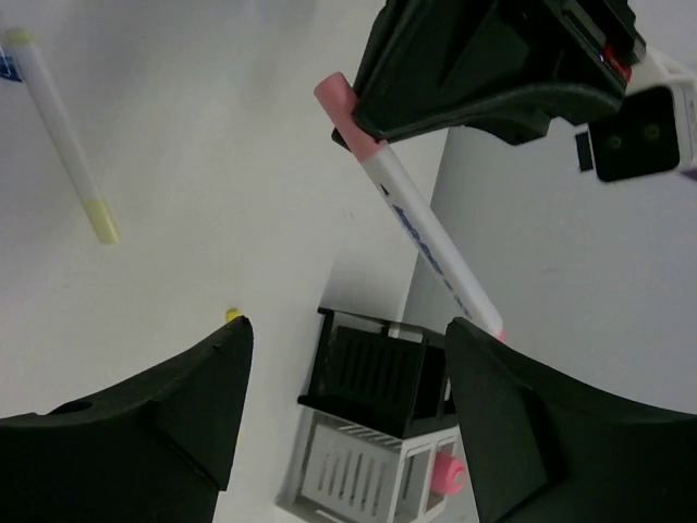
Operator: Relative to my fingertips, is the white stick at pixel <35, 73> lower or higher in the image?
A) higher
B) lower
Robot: A) higher
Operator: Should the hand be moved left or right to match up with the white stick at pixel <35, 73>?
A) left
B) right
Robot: A) left
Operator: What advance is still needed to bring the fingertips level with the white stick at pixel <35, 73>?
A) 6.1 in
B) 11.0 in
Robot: A) 6.1 in
